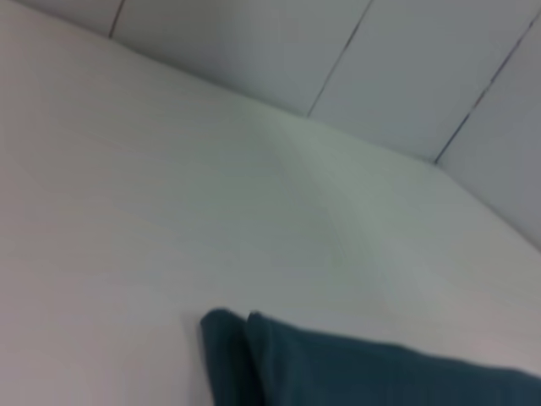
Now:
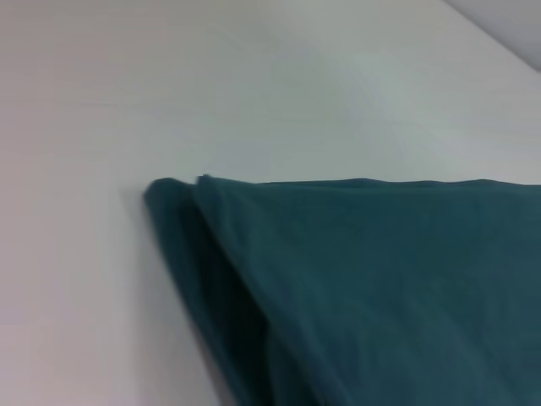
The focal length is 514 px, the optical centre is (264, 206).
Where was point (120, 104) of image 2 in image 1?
[169, 273]
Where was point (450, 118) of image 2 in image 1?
[485, 319]
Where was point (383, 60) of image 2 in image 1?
[417, 249]
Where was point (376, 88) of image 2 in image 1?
[411, 278]
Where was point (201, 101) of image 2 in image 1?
[245, 276]
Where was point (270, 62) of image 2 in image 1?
[312, 241]
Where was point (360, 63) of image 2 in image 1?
[396, 251]
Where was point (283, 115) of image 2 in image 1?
[322, 299]
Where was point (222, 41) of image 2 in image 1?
[269, 216]
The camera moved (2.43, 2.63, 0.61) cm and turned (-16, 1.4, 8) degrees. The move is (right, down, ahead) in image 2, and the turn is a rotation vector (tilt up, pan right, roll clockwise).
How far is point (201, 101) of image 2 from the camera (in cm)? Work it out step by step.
Same point in image 1: (245, 276)
Lens distortion: small
Corrected for the turn = (245, 276) rotated by (16, -1.4, -8) degrees = (232, 135)
Disparity in y = 135 - 101 = 34 px
Pixels from centre = 135 - 206 = -71 px
Depth = (focal length × move down - pixels from centre × move ahead) / disparity = (514 × 2.63 - (-71) × 0.61) / 34 = (1351.82 - (-43.31)) / 34 = 1395.13 / 34 = 41.0 cm
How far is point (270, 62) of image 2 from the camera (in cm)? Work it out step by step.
Same point in image 1: (312, 241)
Lens distortion: small
Corrected for the turn = (312, 241) rotated by (16, -1.4, -8) degrees = (295, 90)
Disparity in y = 90 - 62 = 28 px
Pixels from centre = 90 - 206 = -116 px
Depth = (focal length × move down - pixels from centre × move ahead) / disparity = (514 × 2.63 - (-116) × 0.61) / 28 = (1351.82 - (-70.76)) / 28 = 1422.58 / 28 = 50.8 cm
